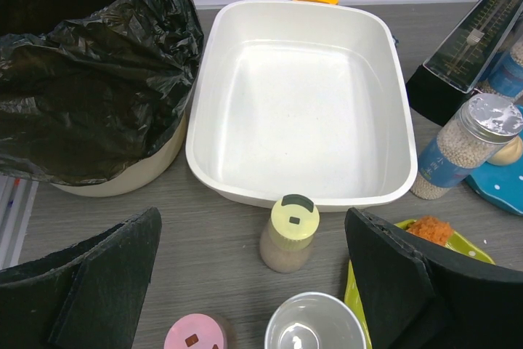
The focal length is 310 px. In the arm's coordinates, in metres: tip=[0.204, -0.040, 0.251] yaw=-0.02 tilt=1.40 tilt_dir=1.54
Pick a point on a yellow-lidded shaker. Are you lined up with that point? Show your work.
Yellow-lidded shaker: at (291, 233)
Going straight down, the gripper lands at: (251, 298)
Gap right in the picture ≈ 0.035 m
Gap up in the picture ≈ 0.041 m
Picture right, in the arm's axes = (cos(yaw), sin(yaw)) = (cos(-0.02), sin(-0.02)) = (1.000, -0.020)
Picture up, in the arm's axes = (-sin(yaw), cos(yaw)) = (0.020, 1.000)
Move = gap right × picture right + gap up × picture up = 0.035 × (1.000, -0.020) + 0.041 × (0.020, 1.000) = (0.036, 0.040) m
New position = tip + move = (0.204, -0.040) + (0.036, 0.040) = (0.240, 0.000) m
Length of the move = √(0.036² + 0.040²) = 0.054 m
Lined up (within 0.02 m)? 0.054 ≥ 0.02, so no
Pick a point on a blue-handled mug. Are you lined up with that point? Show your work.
Blue-handled mug: at (315, 323)
Going straight down, the gripper lands at: (251, 298)
Gap right in the picture ≈ 0.065 m
Gap up in the picture ≈ -0.030 m
Picture right, in the arm's axes = (cos(yaw), sin(yaw)) = (cos(-0.02), sin(-0.02)) = (1.000, -0.020)
Picture up, in the arm's axes = (-sin(yaw), cos(yaw)) = (0.020, 1.000)
Move = gap right × picture right + gap up × picture up = 0.065 × (1.000, -0.020) + (-0.030) × (0.020, 1.000) = (0.064, -0.031) m
New position = tip + move = (0.204, -0.040) + (0.064, -0.031) = (0.268, -0.071) m
Length of the move = √(0.064² + (-0.031)²) = 0.071 m
Lined up (within 0.02 m)? 0.071 ≥ 0.02, so no
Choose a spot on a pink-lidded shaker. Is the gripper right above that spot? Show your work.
Pink-lidded shaker: at (194, 334)
Going straight down, the gripper lands at: (251, 298)
Gap right in the picture ≈ -0.046 m
Gap up in the picture ≈ -0.044 m
Picture right, in the arm's axes = (cos(yaw), sin(yaw)) = (cos(-0.02), sin(-0.02)) = (1.000, -0.020)
Picture up, in the arm's axes = (-sin(yaw), cos(yaw)) = (0.020, 1.000)
Move = gap right × picture right + gap up × picture up = -0.046 × (1.000, -0.020) + (-0.044) × (0.020, 1.000) = (-0.047, -0.043) m
New position = tip + move = (0.204, -0.040) + (-0.047, -0.043) = (0.157, -0.083) m
Length of the move = √((-0.047)² + (-0.043)²) = 0.064 m
Lined up (within 0.02 m)? 0.064 ≥ 0.02, so no
